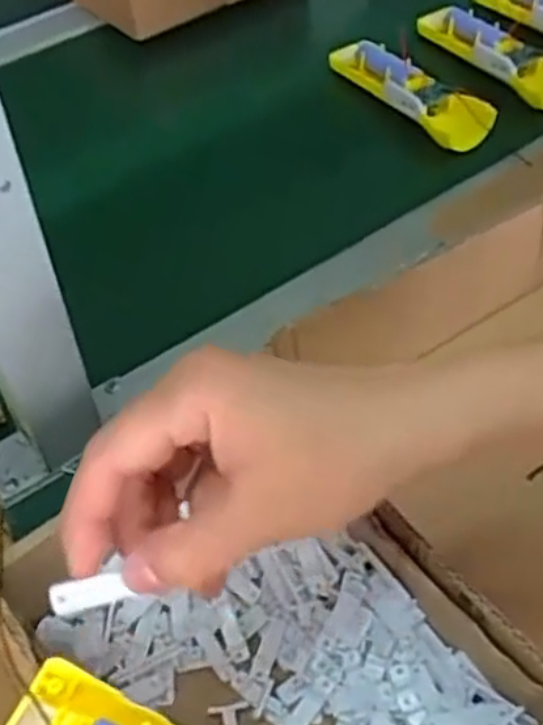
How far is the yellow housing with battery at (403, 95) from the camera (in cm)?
70.2
